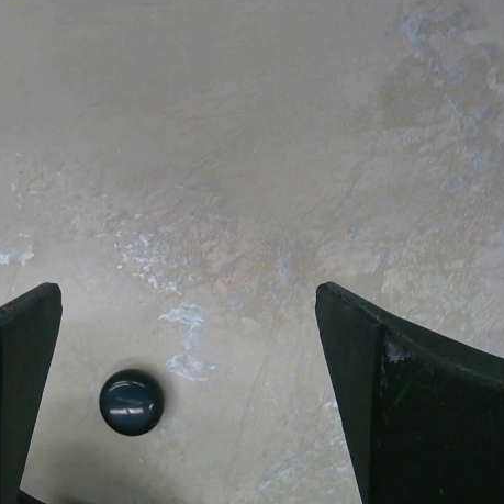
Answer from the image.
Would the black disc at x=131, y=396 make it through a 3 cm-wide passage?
No
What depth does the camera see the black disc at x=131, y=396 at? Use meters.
0.312 m
